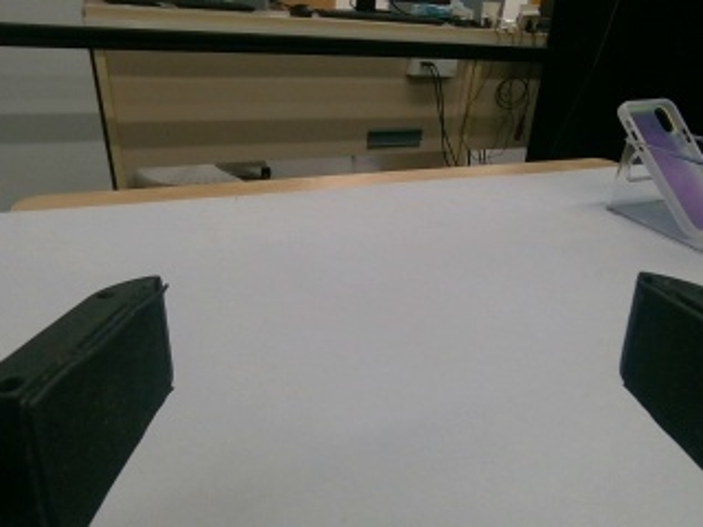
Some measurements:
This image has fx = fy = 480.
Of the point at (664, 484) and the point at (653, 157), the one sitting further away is the point at (653, 157).
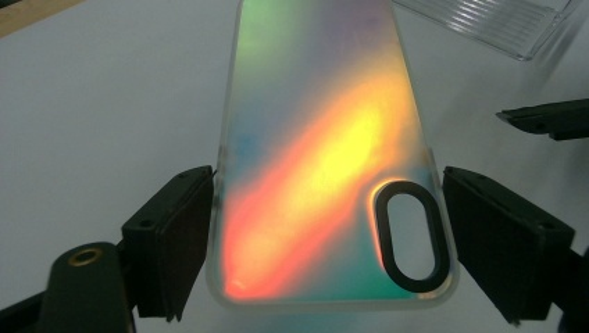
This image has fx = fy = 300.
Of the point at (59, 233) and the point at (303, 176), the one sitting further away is the point at (59, 233).
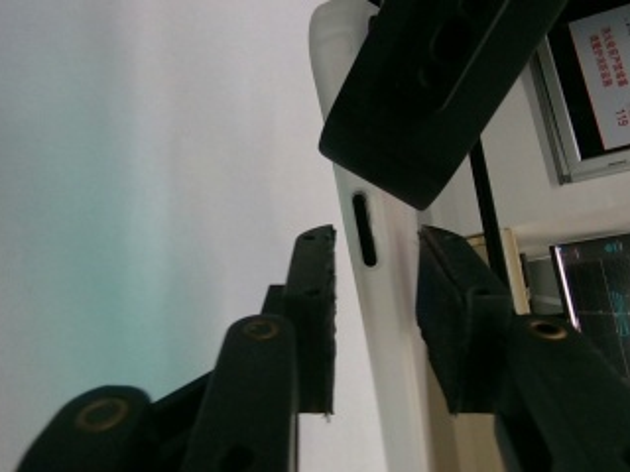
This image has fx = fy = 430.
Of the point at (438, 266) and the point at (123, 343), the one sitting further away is the point at (123, 343).
